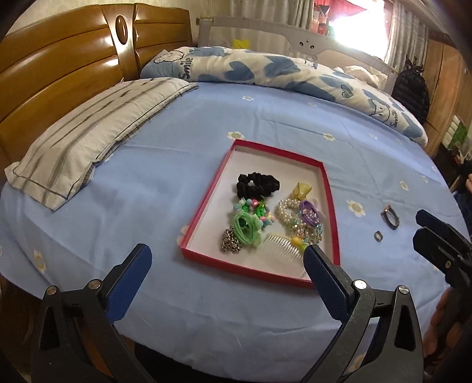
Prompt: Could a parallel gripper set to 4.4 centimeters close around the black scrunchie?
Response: no

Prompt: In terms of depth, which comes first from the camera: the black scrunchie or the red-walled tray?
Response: The black scrunchie, by the look of it.

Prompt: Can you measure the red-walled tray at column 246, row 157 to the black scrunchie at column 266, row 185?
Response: Straight line: 12.7 centimeters.

